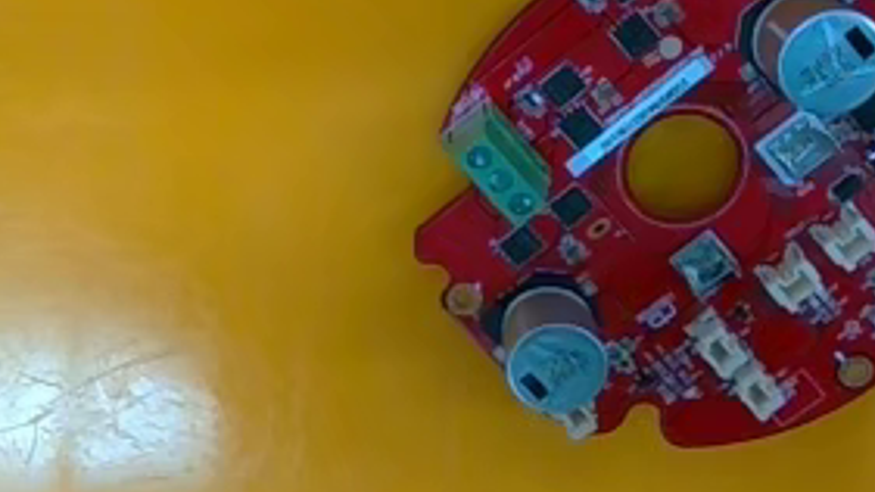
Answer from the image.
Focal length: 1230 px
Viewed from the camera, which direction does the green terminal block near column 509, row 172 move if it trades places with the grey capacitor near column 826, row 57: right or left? Right.
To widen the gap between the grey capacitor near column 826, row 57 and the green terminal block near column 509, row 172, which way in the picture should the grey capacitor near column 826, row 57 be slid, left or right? Right.
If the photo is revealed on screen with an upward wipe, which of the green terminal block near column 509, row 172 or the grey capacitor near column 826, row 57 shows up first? The green terminal block.
